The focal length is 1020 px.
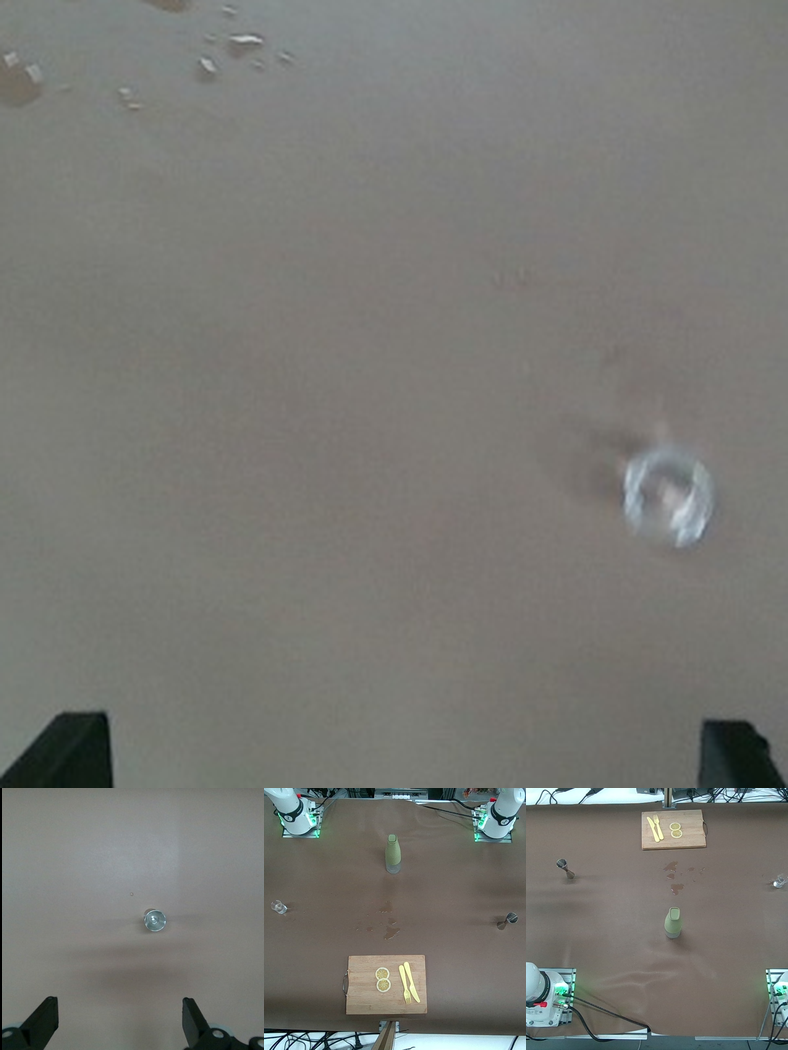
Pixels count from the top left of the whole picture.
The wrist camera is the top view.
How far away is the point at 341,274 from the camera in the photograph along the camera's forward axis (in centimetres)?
64.1

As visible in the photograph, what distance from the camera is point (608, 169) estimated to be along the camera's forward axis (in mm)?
602

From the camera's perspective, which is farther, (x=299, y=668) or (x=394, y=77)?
(x=299, y=668)

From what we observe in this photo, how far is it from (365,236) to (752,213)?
237 mm

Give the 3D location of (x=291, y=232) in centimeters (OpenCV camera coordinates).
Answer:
(-6.3, -10.2, 64.3)

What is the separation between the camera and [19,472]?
27.53 inches

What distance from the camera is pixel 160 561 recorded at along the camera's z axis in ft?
2.267

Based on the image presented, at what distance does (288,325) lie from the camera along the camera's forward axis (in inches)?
25.69

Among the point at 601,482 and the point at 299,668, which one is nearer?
the point at 601,482

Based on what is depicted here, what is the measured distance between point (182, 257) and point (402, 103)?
17.1cm

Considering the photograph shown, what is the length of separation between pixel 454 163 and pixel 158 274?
20.3 cm

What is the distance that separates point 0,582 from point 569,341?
0.417m

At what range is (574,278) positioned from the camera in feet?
2.020

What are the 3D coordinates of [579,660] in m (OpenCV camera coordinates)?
(0.121, 0.173, 0.650)

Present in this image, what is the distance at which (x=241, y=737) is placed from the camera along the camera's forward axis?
0.700 meters

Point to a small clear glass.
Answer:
(671, 496)

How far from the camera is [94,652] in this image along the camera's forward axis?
709 mm
